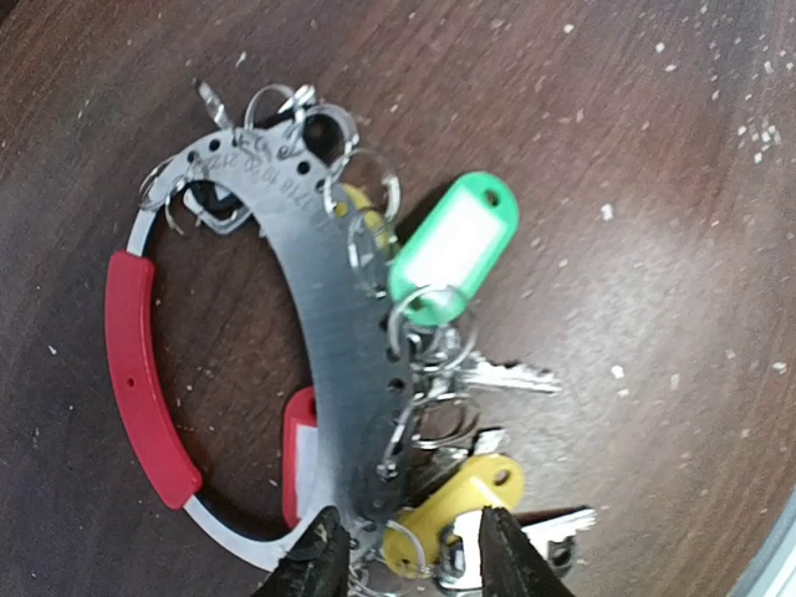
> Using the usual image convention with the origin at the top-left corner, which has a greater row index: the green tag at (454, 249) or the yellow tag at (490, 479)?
the yellow tag
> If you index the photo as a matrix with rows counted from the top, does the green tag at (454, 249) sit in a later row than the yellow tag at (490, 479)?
no
